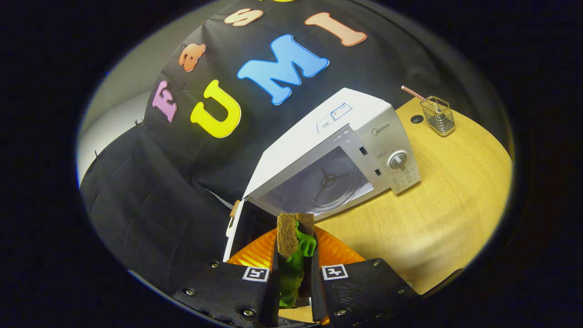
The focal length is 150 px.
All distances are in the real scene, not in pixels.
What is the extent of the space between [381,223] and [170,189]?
115.8cm

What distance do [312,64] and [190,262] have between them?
4.484 feet

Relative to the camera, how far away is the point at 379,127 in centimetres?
18.8

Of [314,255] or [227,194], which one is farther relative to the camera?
[227,194]

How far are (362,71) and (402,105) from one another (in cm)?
24.9

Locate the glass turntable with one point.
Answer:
(328, 182)

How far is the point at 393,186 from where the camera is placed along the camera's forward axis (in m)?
0.274

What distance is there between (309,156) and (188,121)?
863 millimetres

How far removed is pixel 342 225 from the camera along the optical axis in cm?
37.2

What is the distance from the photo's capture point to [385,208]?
1.003 feet

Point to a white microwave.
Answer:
(337, 150)

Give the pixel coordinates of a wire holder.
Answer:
[438, 115]

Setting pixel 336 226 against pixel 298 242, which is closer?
pixel 298 242

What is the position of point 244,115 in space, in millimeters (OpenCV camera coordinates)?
(-249, -298, 648)

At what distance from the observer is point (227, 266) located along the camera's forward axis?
0.061 metres

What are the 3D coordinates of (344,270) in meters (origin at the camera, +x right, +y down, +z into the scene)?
(0.026, 0.062, 0.059)

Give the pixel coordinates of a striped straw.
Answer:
(412, 92)

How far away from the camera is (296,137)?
366mm

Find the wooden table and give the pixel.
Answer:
(447, 205)

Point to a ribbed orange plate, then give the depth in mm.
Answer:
[339, 250], 88 mm

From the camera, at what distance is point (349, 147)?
240 millimetres

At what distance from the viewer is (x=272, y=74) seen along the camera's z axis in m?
0.509

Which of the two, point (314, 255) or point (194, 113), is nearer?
point (314, 255)
